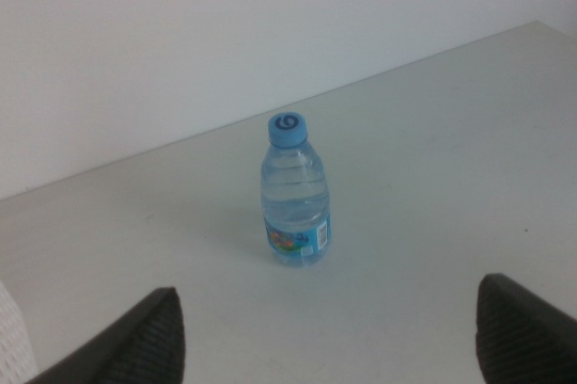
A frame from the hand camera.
What direction, left or right, puts the gripper in line with the bottle? left
In the approach direction, what's the distance between the fingertips and the bottle in meters? Just the number. 0.286
